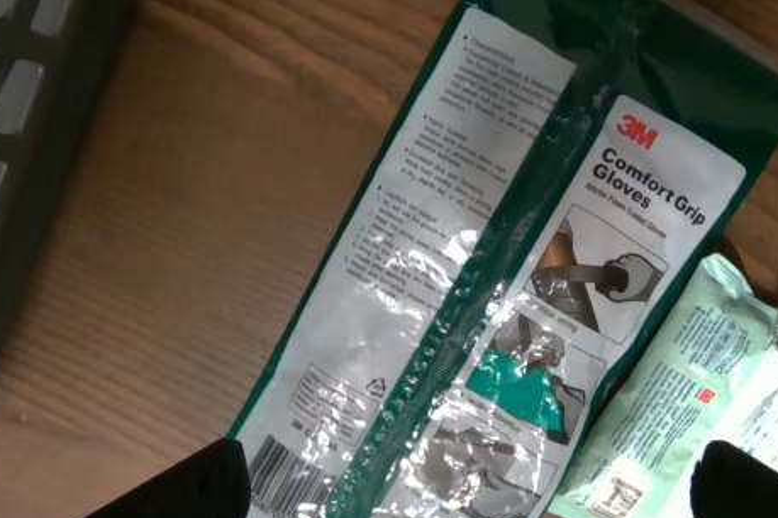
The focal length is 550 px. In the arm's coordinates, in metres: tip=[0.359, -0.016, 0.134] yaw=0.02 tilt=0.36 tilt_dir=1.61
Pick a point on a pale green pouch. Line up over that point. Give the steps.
Pale green pouch: at (739, 383)
Where the gripper would land: (467, 330)
Offset right in the image ≈ 0.107 m
Offset up in the image ≈ -0.018 m
Image right, in the arm's axes = (cos(yaw), sin(yaw)) = (cos(0.02), sin(0.02)) = (1.000, 0.020)
Image up, in the arm's axes = (-sin(yaw), cos(yaw)) = (-0.020, 1.000)
Move = offset right × image right + offset up × image up = 0.107 × (1.000, 0.020) + (-0.018) × (-0.020, 1.000) = (0.107, -0.016) m
Target = tip + move = (0.359, -0.016) + (0.107, -0.016) = (0.466, -0.032) m
Distance to move = √(0.107² + (-0.016)²) = 0.108 m
Lined up to begin with (within 0.02 m)? 0.108 ≥ 0.02, so no
